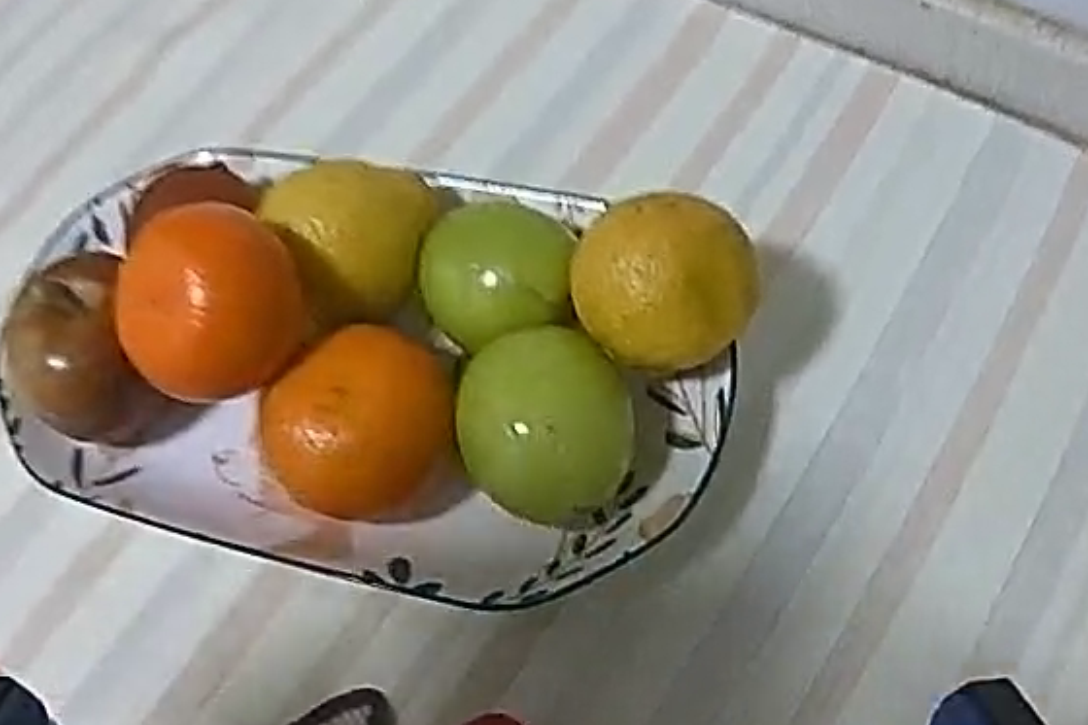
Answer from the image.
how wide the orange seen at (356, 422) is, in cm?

Somewhere near 6.4cm.

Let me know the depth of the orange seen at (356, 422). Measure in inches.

The camera is 14.4in from the orange seen at (356, 422).

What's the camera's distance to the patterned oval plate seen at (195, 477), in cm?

The patterned oval plate seen at (195, 477) sits about 41.8cm away.

